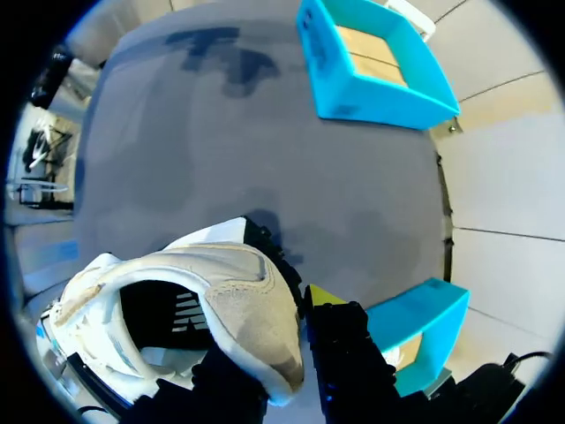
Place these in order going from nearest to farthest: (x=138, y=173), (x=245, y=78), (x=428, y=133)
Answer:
(x=138, y=173), (x=245, y=78), (x=428, y=133)

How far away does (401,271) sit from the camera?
372mm

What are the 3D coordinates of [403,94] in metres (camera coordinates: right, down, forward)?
(0.171, -0.194, 0.210)

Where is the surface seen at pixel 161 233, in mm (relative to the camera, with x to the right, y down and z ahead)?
(-240, 29, 273)

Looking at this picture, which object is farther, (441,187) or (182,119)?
(441,187)

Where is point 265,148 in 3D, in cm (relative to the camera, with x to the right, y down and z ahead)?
(-5.1, -11.8, 30.3)

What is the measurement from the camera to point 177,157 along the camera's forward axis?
0.897 feet

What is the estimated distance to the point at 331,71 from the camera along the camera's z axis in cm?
22.5

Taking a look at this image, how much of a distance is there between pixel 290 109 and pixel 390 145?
0.23 m

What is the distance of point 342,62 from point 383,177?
0.24 m

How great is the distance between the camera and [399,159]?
1.171ft

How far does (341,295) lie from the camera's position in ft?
1.13

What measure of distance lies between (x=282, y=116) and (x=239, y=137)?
0.290ft

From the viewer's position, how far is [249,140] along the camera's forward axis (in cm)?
29.7

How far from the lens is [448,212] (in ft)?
1.32

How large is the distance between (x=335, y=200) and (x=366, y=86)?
205 millimetres

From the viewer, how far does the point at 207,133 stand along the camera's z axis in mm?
282

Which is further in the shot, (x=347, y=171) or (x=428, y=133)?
(x=428, y=133)

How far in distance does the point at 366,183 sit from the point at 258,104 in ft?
0.84

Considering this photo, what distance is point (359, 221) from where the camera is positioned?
13.49 inches

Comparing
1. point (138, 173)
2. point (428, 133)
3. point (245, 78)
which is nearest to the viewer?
point (138, 173)

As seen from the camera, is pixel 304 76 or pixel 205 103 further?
pixel 304 76

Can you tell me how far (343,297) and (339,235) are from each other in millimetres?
131
